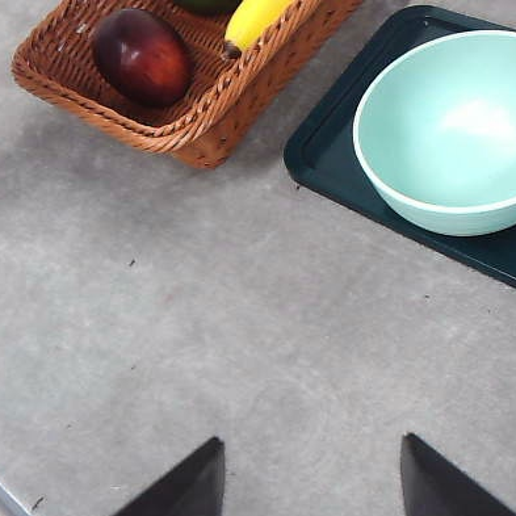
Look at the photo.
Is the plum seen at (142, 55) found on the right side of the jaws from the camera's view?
No.
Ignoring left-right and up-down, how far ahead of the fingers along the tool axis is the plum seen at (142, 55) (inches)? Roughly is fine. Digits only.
13
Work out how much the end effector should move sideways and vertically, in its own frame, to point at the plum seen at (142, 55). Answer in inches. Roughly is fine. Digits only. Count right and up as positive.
[-4, 4]
